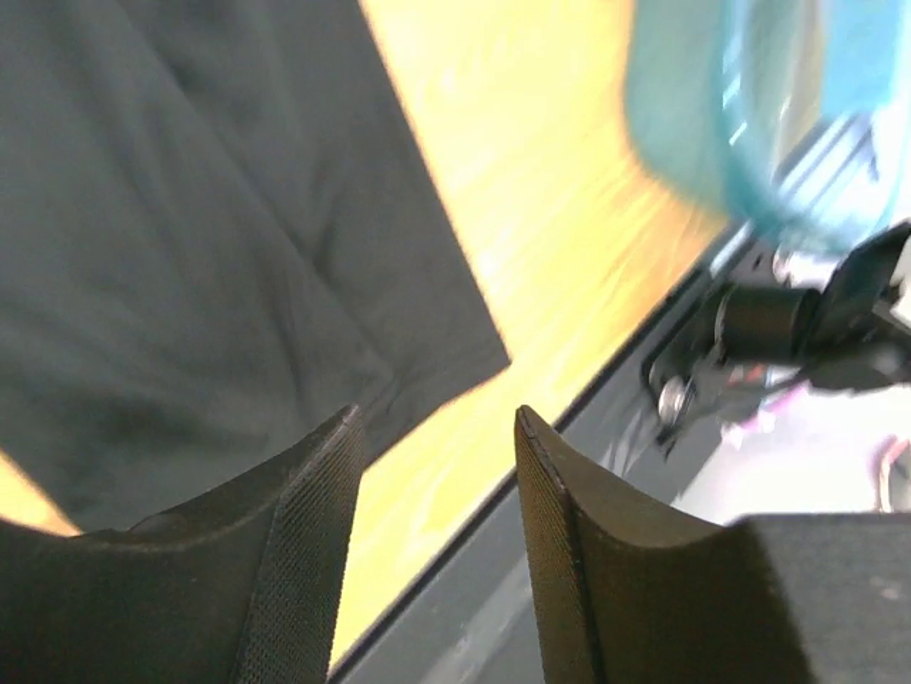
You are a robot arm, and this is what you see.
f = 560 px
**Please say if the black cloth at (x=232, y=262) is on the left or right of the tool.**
left

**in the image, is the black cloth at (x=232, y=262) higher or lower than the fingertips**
higher

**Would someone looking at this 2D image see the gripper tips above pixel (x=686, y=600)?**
yes

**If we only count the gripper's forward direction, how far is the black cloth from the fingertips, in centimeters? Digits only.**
7.7

